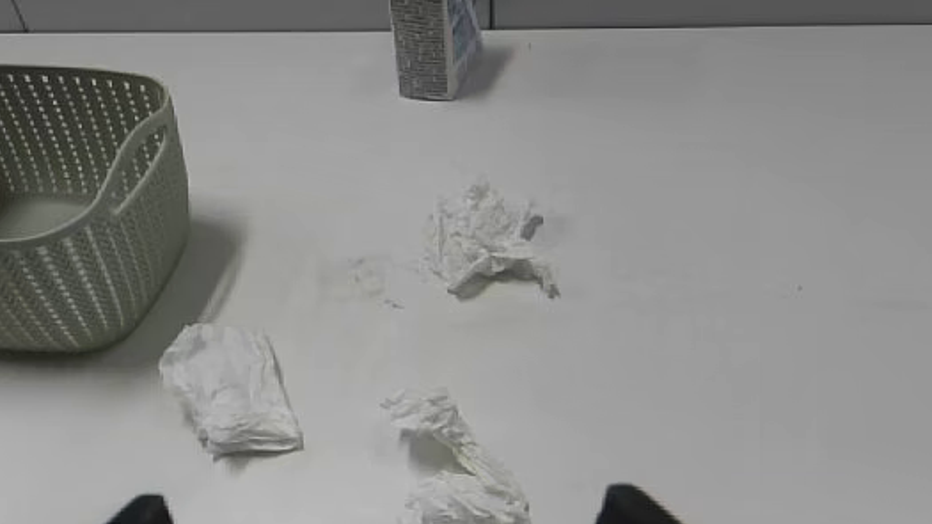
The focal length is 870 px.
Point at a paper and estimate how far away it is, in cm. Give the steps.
Pixel: (222, 372)
Opposite edges: (183, 408), (279, 375)
Size in the image = √((279 − 183)² + (408 − 375)²) = 102 px
Physical size ≈ 4.9 cm
Distance = focal length × physical size / size in the image = 870 × 4.9 / 102 = 41.8 cm
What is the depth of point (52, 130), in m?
0.534
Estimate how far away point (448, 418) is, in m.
0.377
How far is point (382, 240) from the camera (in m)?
0.506
